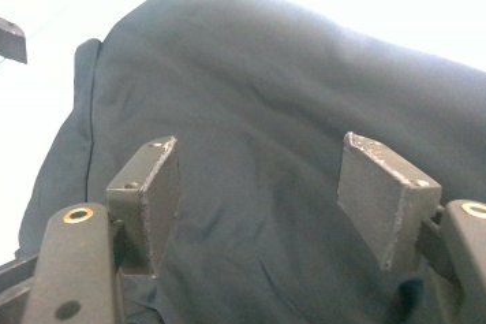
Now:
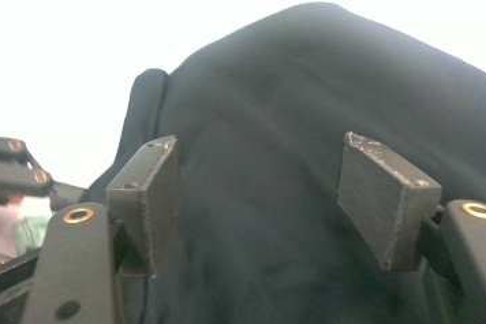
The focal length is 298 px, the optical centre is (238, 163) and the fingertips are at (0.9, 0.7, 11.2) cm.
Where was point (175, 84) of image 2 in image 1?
[110, 51]
